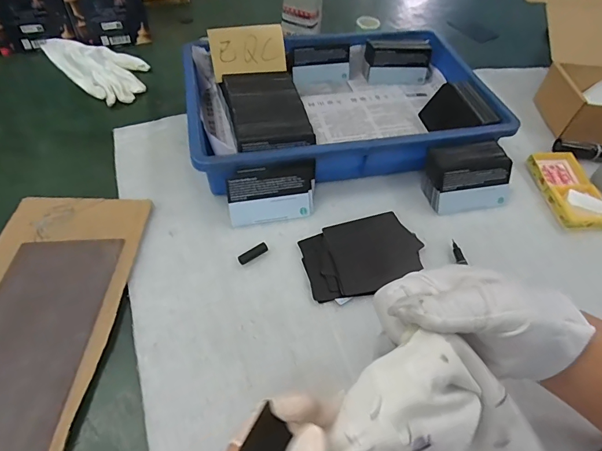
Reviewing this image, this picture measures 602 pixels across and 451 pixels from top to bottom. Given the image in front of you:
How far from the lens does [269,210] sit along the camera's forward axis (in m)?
0.433

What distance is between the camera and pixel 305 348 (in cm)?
34.9

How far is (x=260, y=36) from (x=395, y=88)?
0.702ft

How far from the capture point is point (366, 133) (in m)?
0.527

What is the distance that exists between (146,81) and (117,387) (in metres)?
0.433

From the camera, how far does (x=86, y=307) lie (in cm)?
35.3

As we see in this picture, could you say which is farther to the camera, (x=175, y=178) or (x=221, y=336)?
(x=175, y=178)

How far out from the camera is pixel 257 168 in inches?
16.26

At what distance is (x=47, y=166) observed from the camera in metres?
0.471

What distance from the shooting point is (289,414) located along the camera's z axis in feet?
0.772

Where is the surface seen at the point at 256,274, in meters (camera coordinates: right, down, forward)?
(-0.044, 0.048, 0.393)

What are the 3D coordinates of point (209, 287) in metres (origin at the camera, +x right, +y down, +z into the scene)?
(-0.086, 0.058, 0.380)

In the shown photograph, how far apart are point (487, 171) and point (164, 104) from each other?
42.2cm

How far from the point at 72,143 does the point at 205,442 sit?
0.391 metres

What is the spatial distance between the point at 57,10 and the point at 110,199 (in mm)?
354

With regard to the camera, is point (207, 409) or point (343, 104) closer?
point (207, 409)

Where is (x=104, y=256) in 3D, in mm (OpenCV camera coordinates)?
(-188, 30, 387)

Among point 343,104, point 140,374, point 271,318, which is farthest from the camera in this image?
point 343,104

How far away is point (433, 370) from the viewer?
19.4 cm

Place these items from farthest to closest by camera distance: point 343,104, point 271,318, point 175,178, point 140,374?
point 343,104
point 175,178
point 271,318
point 140,374

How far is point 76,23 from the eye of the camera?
592 mm

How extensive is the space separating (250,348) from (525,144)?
441 mm
